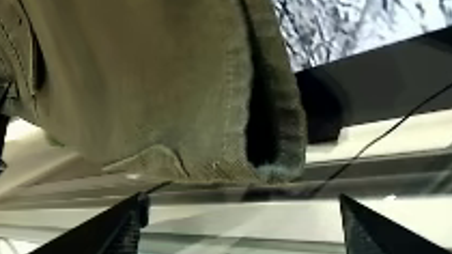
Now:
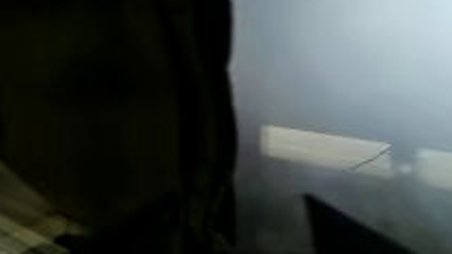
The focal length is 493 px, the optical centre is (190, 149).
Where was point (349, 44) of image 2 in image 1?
out of view
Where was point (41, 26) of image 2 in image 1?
out of view
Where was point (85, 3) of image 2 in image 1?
out of view
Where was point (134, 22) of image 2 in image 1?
out of view
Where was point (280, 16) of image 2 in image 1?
out of view
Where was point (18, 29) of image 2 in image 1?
out of view
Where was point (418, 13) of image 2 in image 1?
out of view
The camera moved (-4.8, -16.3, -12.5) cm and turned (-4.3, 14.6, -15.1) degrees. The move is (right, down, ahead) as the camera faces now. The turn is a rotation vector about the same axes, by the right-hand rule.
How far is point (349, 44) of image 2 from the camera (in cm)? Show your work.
Same point in image 1: out of view, so can't triangulate
Estimated depth: about 27.1 cm
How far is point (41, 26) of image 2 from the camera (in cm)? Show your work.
Same point in image 1: out of view, so can't triangulate
Estimated depth: about 39.2 cm
